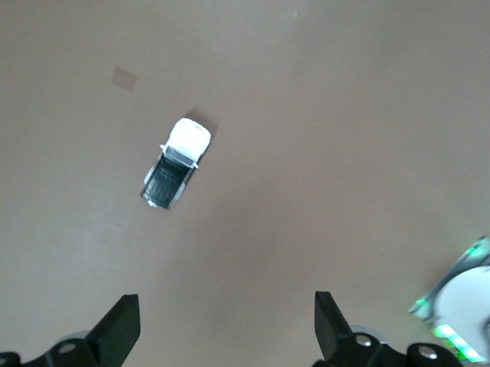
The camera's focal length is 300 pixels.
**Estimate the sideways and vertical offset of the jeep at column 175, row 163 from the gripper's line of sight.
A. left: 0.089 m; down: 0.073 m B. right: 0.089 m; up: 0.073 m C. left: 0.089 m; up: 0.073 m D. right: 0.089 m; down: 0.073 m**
C.

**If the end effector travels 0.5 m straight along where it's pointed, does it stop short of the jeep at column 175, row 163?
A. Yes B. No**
B.

